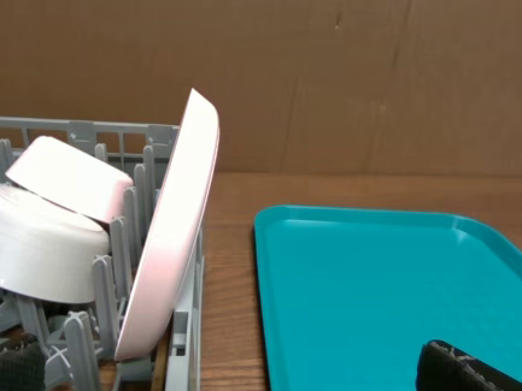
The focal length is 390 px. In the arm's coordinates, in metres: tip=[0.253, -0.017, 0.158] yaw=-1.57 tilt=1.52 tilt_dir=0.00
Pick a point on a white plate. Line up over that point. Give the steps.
White plate: pixel (176, 221)
Where the gripper would land: below the image
Error right in the image ≈ -0.024 m
Error up in the image ≈ 0.090 m
Image right, in the arm's axes = (cos(yaw), sin(yaw)) = (cos(-1.57), sin(-1.57)) = (0.001, -1.000)
Image up, in the arm's axes = (-sin(yaw), cos(yaw)) = (1.000, 0.001)
Move = error right * image right + error up * image up = -0.024 * (0.001, -1.000) + 0.090 * (1.000, 0.001) = (0.090, 0.024) m
New position = tip + move = (0.253, -0.017) + (0.090, 0.024) = (0.343, 0.007) m
Distance to move = sqrt(0.090^2 + 0.024^2) = 0.093 m
Already lined up (within 0.02 m)? 0.093 >= 0.02, so no
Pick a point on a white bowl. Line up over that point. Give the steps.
White bowl: pixel (53, 170)
Where the gripper would land: below the image
Error right in the image ≈ -0.149 m
Error up in the image ≈ 0.245 m
Image right, in the arm's axes = (cos(yaw), sin(yaw)) = (cos(-1.57), sin(-1.57)) = (0.001, -1.000)
Image up, in the arm's axes = (-sin(yaw), cos(yaw)) = (1.000, 0.001)
Move = error right * image right + error up * image up = -0.149 * (0.001, -1.000) + 0.245 * (1.000, 0.001) = (0.245, 0.149) m
New position = tip + move = (0.253, -0.017) + (0.245, 0.149) = (0.498, 0.132) m
Distance to move = sqrt(0.245^2 + 0.149^2) = 0.287 m
Already lined up (within 0.02 m)? 0.287 >= 0.02, so no
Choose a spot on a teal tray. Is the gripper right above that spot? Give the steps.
Teal tray: pixel (385, 280)
Where the gripper would land: below the image
Error right in the image ≈ 0.169 m
Error up in the image ≈ 0.252 m
Image right, in the arm's axes = (cos(yaw), sin(yaw)) = (cos(-1.57), sin(-1.57)) = (0.001, -1.000)
Image up, in the arm's axes = (-sin(yaw), cos(yaw)) = (1.000, 0.001)
Move = error right * image right + error up * image up = 0.169 * (0.001, -1.000) + 0.252 * (1.000, 0.001) = (0.252, -0.169) m
New position = tip + move = (0.253, -0.017) + (0.252, -0.169) = (0.505, -0.186) m
Distance to move = sqrt(0.252^2 + (-0.169)^2) = 0.303 m
Lined up (within 0.02 m)? 0.303 >= 0.02, so no
